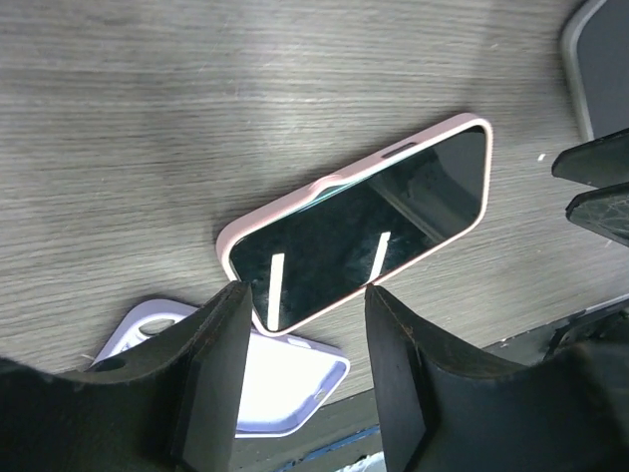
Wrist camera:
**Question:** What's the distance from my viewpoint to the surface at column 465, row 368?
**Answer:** Somewhere near 2.6 inches.

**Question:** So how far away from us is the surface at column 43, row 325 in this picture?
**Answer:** 6.4 inches, roughly.

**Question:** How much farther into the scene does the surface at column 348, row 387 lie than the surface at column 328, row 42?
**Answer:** 5.7 inches.

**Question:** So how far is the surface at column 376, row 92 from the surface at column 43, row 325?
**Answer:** About 6.8 inches, straight-line.

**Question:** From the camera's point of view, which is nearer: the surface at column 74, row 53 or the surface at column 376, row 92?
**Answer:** It looks like the surface at column 74, row 53 is nearer.

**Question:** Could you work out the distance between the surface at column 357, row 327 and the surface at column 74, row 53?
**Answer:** Around 8.3 inches, point to point.

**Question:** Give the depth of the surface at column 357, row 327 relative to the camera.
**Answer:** 10.2 inches, roughly.

